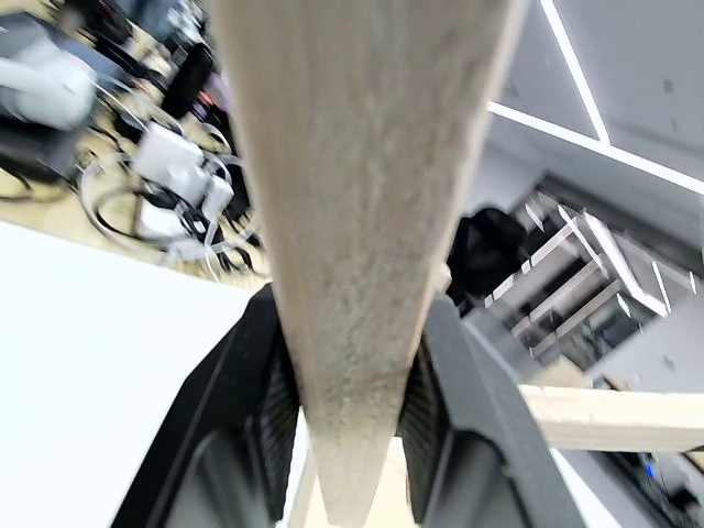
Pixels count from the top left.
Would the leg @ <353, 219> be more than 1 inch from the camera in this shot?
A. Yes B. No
A.
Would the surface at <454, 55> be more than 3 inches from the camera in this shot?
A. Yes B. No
B.
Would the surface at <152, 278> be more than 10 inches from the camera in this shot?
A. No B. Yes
B.
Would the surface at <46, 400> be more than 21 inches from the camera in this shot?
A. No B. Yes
A.
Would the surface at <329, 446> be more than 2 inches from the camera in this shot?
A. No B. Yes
B.
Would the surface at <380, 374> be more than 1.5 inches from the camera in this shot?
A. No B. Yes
B.
